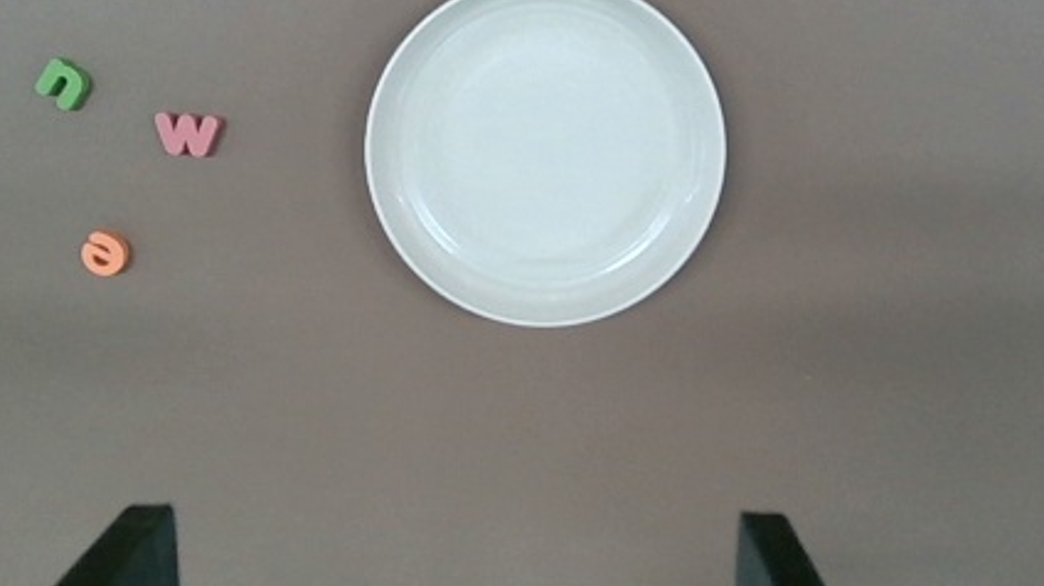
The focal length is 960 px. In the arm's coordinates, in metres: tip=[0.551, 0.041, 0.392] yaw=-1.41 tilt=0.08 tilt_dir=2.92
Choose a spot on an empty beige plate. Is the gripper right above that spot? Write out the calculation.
Empty beige plate: at (547, 151)
Spot straight below the gripper: (522, 162)
Error right in the picture ≈ 0.015 m
Error up in the picture ≈ 0.006 m
Picture right, in the arm's axes = (cos(yaw), sin(yaw)) = (cos(-1.41), sin(-1.41)) = (0.160, -0.987)
Picture up, in the arm's axes = (-sin(yaw), cos(yaw)) = (0.987, 0.160)
Move = error right × picture right + error up × picture up = 0.015 × (0.160, -0.987) + 0.006 × (0.987, 0.160) = (0.008, -0.014) m
New position = tip + move = (0.551, 0.041) + (0.008, -0.014) = (0.559, 0.027) m
Length of the move = √(0.008² + (-0.014)²) = 0.016 m
Lined up (within 0.02 m)? 0.016 < 0.02, so yes
